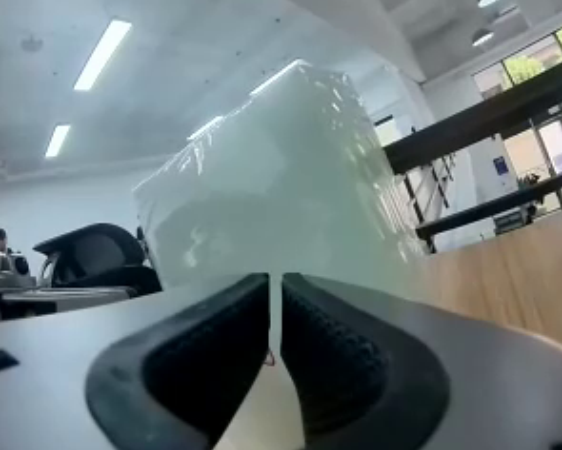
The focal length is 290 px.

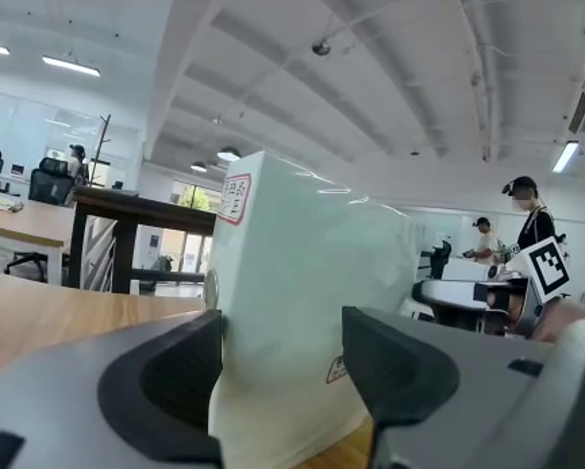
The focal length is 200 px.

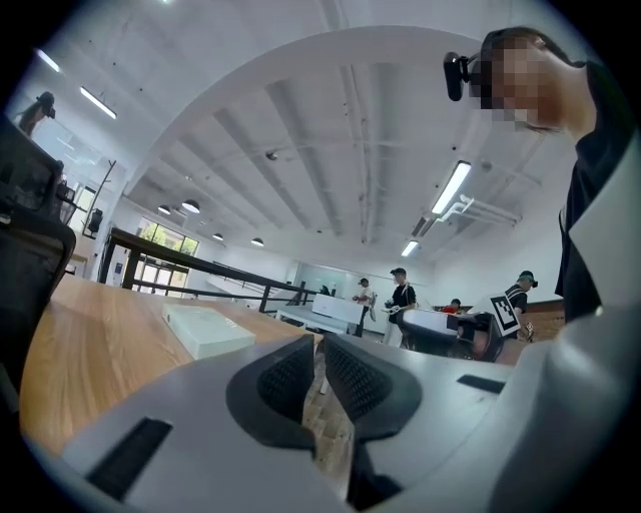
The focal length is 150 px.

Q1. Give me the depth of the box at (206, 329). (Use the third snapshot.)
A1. Roughly 0.42 m

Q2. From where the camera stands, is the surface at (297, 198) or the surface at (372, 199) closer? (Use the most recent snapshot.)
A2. The surface at (372, 199)

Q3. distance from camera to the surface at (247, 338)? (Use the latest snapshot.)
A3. Roughly 0.50 m

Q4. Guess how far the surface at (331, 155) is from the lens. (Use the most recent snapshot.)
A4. Roughly 2.80 m

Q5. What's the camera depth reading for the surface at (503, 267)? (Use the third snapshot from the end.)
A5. Roughly 0.44 m

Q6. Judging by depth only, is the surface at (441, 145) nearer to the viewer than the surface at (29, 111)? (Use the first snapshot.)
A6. Yes

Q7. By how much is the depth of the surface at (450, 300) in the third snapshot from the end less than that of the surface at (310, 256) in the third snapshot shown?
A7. 6.29 m

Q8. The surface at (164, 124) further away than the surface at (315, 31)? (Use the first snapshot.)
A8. Yes

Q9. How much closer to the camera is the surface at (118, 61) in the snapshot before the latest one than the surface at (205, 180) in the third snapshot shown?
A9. 1.68 m

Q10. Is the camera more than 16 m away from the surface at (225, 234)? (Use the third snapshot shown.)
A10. No

